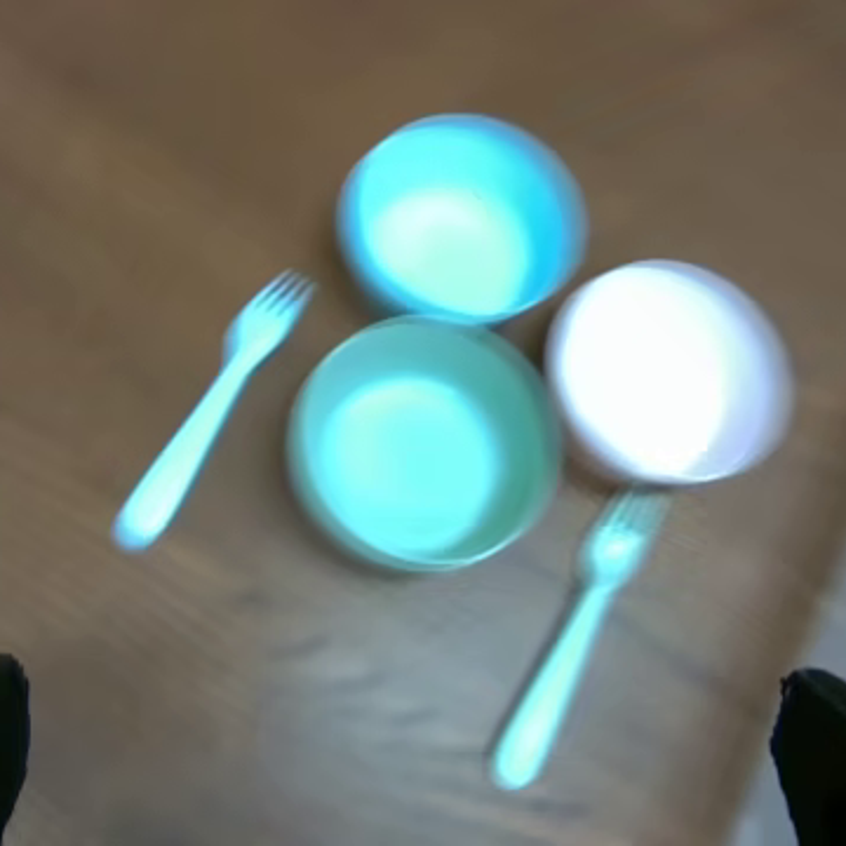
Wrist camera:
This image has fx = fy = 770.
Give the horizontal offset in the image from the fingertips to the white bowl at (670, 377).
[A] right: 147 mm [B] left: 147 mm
A
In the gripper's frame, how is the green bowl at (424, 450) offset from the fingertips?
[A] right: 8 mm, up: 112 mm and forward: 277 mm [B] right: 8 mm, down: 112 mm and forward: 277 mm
B
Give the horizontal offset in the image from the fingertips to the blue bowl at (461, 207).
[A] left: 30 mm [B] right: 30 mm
B
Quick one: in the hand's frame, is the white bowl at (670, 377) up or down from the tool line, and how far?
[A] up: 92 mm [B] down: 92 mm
B
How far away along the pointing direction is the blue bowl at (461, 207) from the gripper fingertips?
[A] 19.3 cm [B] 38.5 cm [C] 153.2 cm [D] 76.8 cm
B
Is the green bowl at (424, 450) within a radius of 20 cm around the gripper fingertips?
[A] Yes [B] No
B
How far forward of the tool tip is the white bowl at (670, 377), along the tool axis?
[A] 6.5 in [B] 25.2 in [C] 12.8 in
C
